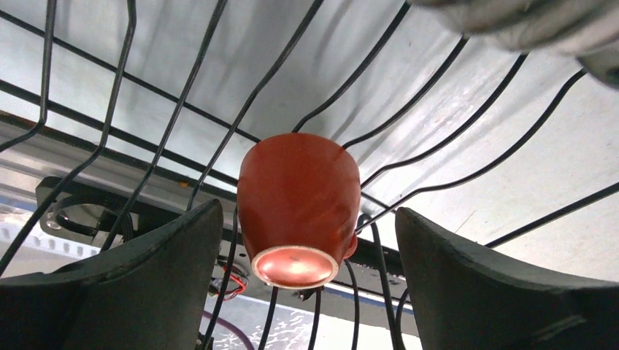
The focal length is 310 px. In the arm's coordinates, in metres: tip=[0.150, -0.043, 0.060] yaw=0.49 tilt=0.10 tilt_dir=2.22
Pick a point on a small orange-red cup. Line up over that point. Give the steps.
Small orange-red cup: at (299, 187)
Going straight down, the gripper lands at: (307, 213)
Offset right in the picture ≈ -0.003 m
Offset up in the picture ≈ 0.020 m
Picture right, in the arm's axes = (cos(yaw), sin(yaw)) = (cos(0.49), sin(0.49)) = (0.882, 0.471)
Picture up, in the arm's axes = (-sin(yaw), cos(yaw)) = (-0.471, 0.882)
Move = offset right × picture right + offset up × picture up = -0.003 × (0.882, 0.471) + 0.020 × (-0.471, 0.882) = (-0.012, 0.016) m
Target = tip + move = (0.150, -0.043) + (-0.012, 0.016) = (0.138, -0.027) m
Distance to move = √((-0.012)² + 0.016²) = 0.02000 m
Lined up before moving (within 0.02 m)? 0.02000 ≥ 0.02, so no
